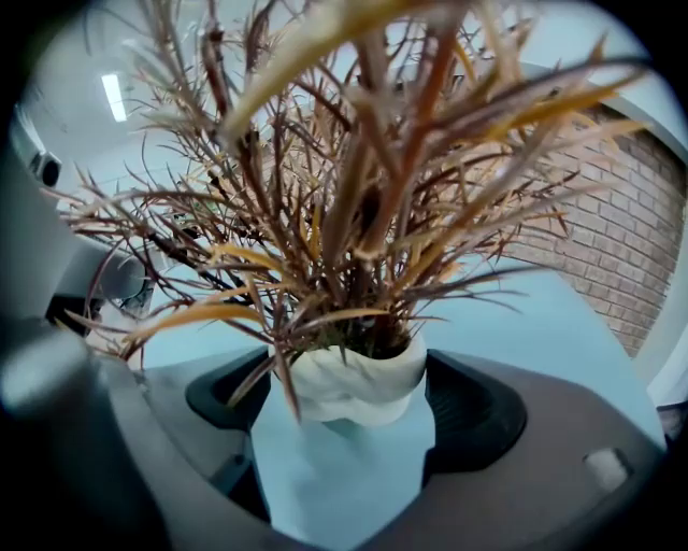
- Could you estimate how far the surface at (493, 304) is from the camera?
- 8.2 in
